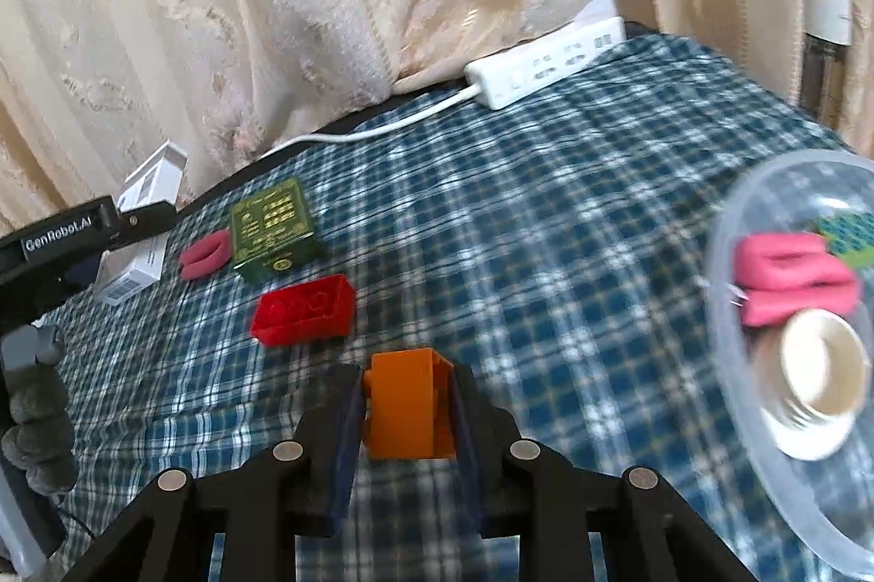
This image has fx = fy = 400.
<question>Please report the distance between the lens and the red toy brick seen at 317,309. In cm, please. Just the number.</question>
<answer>22.9</answer>
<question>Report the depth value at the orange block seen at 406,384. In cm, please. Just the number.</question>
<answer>11.3</answer>
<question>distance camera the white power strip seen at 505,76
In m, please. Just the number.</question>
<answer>0.317</answer>
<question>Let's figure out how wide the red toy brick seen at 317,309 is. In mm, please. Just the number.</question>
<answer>37</answer>
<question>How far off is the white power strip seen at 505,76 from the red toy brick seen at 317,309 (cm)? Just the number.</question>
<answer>26.0</answer>
